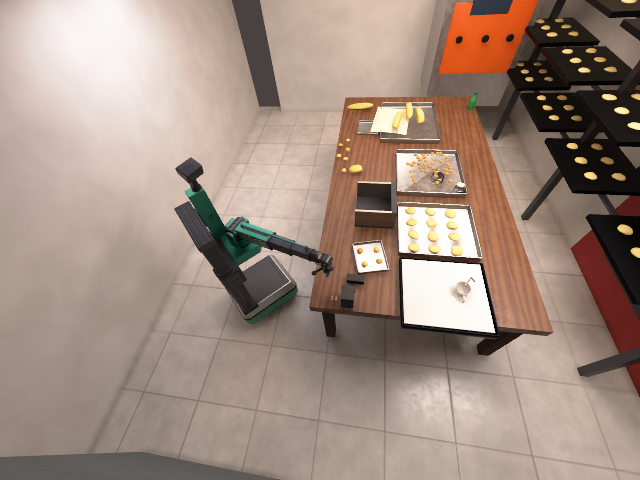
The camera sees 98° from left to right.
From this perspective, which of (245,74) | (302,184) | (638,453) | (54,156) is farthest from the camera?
(245,74)

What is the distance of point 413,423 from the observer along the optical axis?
6.804 ft

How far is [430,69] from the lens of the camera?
11.026ft

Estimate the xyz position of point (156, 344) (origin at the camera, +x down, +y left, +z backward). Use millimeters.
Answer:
(974, 1524, -2584)

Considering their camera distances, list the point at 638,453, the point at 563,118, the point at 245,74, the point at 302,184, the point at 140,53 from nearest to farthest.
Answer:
1. the point at 638,453
2. the point at 140,53
3. the point at 563,118
4. the point at 302,184
5. the point at 245,74

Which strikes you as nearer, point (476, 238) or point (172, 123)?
point (476, 238)

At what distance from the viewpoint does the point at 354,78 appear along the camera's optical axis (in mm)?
4264

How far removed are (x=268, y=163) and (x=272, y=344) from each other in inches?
102.25

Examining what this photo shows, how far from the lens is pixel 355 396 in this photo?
7.243 feet

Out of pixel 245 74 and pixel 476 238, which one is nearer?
pixel 476 238

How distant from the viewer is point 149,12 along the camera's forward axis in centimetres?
241.1

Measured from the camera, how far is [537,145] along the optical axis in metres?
3.506

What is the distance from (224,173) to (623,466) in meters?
4.621

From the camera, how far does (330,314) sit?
2056 millimetres

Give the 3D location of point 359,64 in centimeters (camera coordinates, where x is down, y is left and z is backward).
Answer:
(-259.3, -58.4, -409.8)

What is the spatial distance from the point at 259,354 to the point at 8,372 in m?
1.544

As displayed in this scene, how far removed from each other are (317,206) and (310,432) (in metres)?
2.321

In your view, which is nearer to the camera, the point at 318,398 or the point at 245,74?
the point at 318,398

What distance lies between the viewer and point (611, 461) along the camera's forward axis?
186.5cm

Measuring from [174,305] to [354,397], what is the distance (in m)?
1.941

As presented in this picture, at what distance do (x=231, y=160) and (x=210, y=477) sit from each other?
11.783 feet

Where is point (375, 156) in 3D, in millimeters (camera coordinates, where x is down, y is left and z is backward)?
(-814, -541, -2703)

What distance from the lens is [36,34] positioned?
5.306 ft
